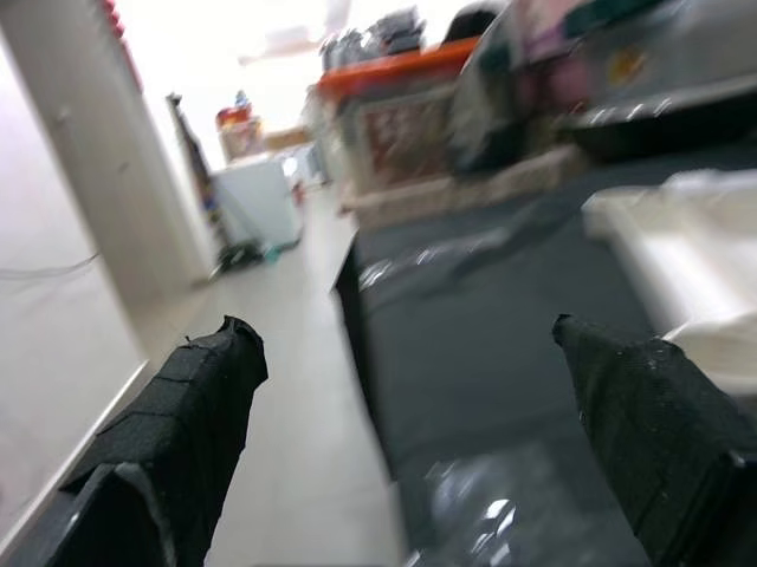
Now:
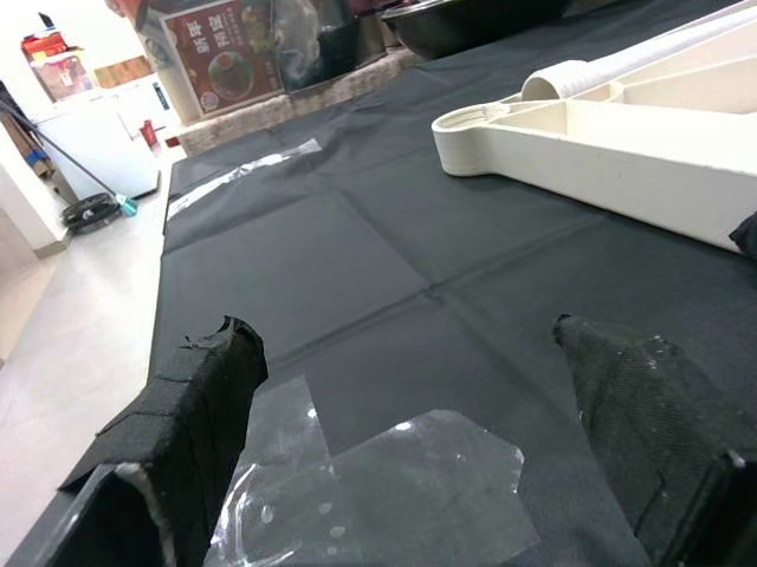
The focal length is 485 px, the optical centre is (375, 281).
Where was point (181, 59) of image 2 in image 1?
[367, 142]
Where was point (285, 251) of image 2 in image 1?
[495, 333]
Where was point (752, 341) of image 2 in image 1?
out of view
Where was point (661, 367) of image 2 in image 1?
on the gripper
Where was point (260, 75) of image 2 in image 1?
[430, 161]
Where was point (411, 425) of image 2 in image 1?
hidden
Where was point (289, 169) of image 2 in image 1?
[479, 256]
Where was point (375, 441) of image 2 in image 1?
hidden
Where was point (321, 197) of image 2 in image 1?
[519, 288]
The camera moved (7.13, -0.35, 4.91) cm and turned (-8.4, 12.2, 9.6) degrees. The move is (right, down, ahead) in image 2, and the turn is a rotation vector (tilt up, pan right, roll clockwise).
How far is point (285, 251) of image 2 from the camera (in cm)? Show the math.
Match in image 1: (495, 333)
Lens distortion: small
With the camera's turn undone = (495, 333) rotated by (8.4, -12.2, -9.6) degrees = (390, 250)
Disparity in x = 390 - 285 = 105 px
Pixels from centre = 390 - 375 = 15 px
Depth = (focal length * move right - pixels from centre * move ahead) / disparity = (485 * 7.13 - 15 * 4.91) / 105 = (3458.05 - 73.65) / 105 = 3384.4 / 105 = 32.2 cm
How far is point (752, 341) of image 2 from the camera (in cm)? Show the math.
Match in image 1: out of view, so can't triangulate
Depth ~ 15.8 cm
